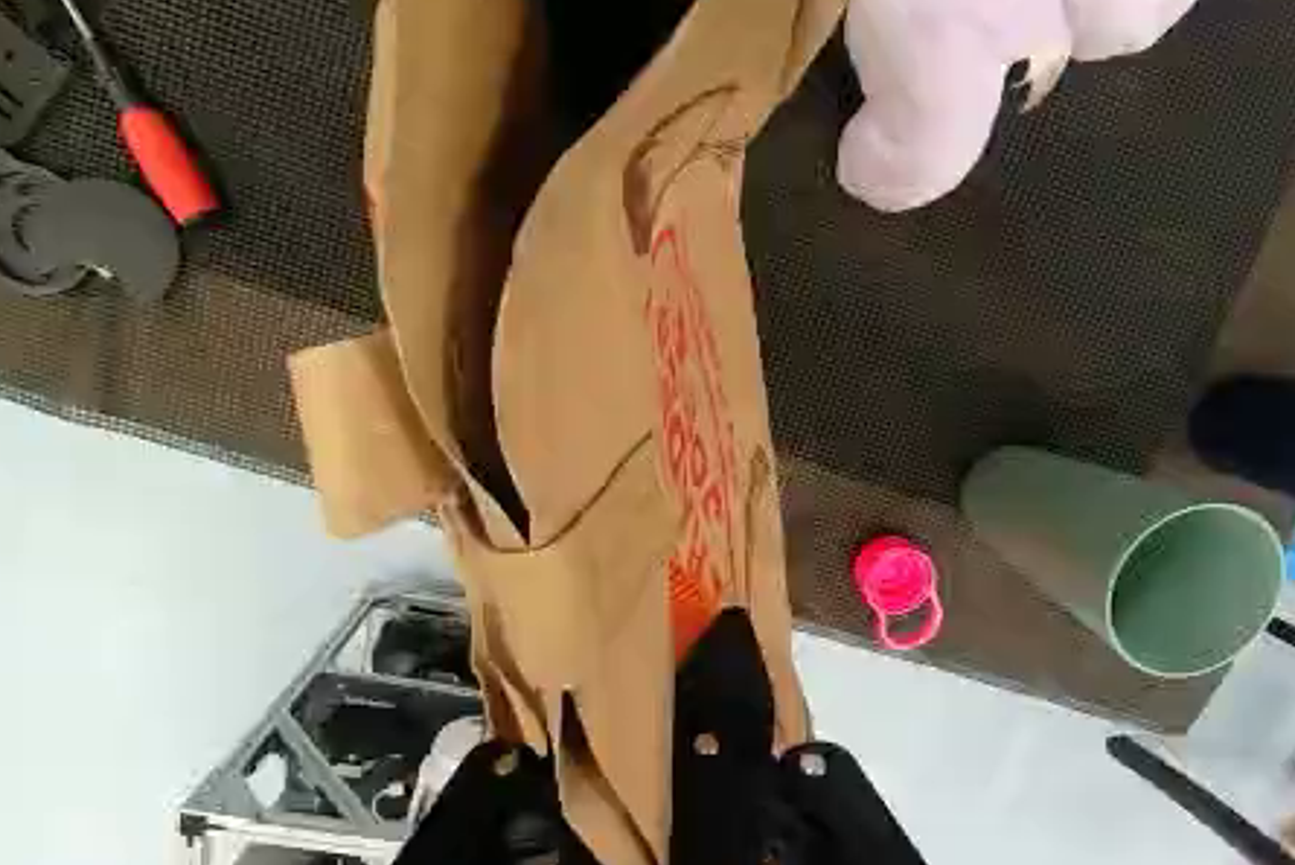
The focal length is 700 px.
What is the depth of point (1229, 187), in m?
0.456
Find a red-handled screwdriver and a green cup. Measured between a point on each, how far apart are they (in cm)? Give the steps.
Red-handled screwdriver: pixel (173, 176), depth ≈ 39.2 cm
Green cup: pixel (1168, 572), depth ≈ 38.2 cm
Gap across the image ≈ 60.1 cm
Depth gap = 39.2 - 38.2 = 1.0 cm
Straight-line distance = sqrt(gap across the image^2 + depth gap^2) = sqrt(60.1^2 + 1.0^2) = 60.1 cm
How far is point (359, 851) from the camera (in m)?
0.612
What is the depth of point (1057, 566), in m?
0.377
